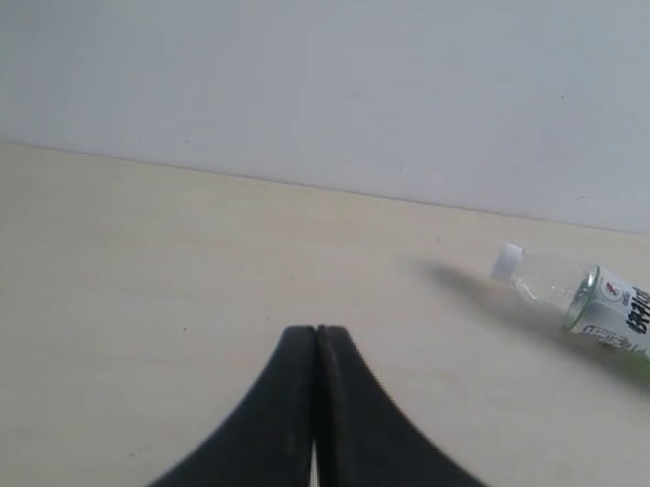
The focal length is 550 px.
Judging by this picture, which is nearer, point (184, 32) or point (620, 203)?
point (184, 32)

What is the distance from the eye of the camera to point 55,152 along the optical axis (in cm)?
58.8

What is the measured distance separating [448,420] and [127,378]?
0.239 meters

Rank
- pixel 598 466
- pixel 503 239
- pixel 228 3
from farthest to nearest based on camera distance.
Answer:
pixel 503 239 > pixel 228 3 > pixel 598 466

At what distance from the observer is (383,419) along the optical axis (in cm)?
8.2

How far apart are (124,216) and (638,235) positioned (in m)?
0.654

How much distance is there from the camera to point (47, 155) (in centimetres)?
58.1

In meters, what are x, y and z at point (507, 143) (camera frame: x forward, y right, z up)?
(0.646, 0.214, 0.117)

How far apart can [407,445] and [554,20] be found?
1.921 feet

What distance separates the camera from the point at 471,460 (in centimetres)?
40.6

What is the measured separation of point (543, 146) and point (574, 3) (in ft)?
0.537

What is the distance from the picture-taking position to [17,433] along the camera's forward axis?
342 mm

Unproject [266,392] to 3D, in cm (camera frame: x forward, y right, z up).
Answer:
(8.8, -0.9, -2.4)

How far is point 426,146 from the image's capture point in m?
0.638

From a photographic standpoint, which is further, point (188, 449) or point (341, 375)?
point (188, 449)

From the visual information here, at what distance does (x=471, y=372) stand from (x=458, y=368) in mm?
12

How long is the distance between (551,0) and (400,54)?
153 millimetres

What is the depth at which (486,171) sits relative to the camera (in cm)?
66.8

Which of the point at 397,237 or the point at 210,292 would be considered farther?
the point at 397,237

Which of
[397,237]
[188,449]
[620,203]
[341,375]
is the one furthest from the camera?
[620,203]

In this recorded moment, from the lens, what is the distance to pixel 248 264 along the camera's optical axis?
0.518 metres

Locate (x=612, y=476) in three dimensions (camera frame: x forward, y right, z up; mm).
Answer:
(425, 214, -173)

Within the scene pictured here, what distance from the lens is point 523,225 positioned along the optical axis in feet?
2.302
